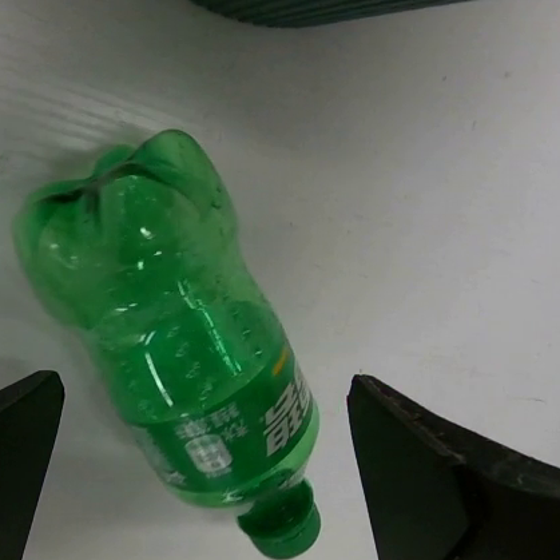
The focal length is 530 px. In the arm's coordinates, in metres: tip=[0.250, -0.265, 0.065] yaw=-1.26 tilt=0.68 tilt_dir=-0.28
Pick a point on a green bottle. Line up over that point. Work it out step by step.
Green bottle: at (128, 250)
Going straight down, the gripper lands at: (202, 384)
Offset right in the picture ≈ -0.019 m
Offset up in the picture ≈ 0.040 m
Picture right, in the arm's axes = (cos(yaw), sin(yaw)) = (cos(-1.26), sin(-1.26)) = (0.306, -0.952)
Picture up, in the arm's axes = (-sin(yaw), cos(yaw)) = (0.952, 0.306)
Move = offset right × picture right + offset up × picture up = -0.019 × (0.306, -0.952) + 0.040 × (0.952, 0.306) = (0.032, 0.030) m
Goal = tip + move = (0.250, -0.265) + (0.032, 0.030) = (0.282, -0.235) m
Distance to move = √(0.032² + 0.030²) = 0.044 m
Lined up before moving (within 0.02 m)? 0.044 ≥ 0.02, so no
